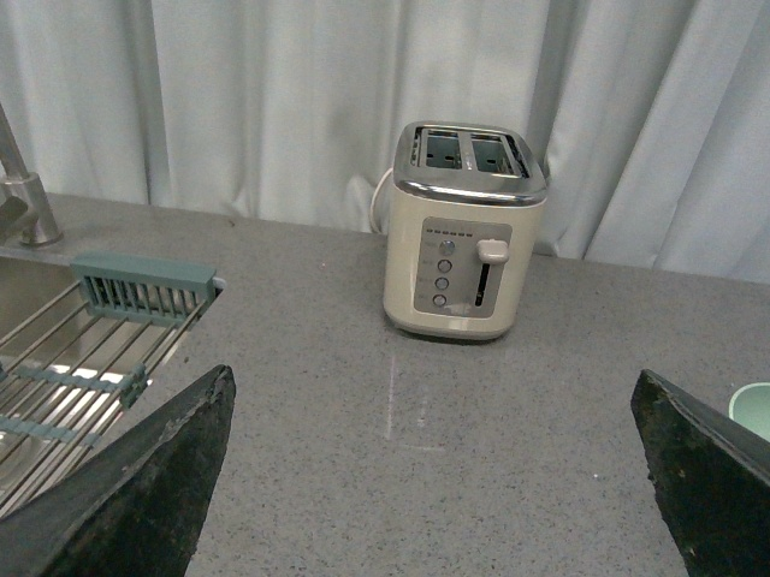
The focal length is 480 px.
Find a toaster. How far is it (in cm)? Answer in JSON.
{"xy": [466, 185], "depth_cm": 44.3}
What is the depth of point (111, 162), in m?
0.766
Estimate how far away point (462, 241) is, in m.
0.455
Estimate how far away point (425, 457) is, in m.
0.414
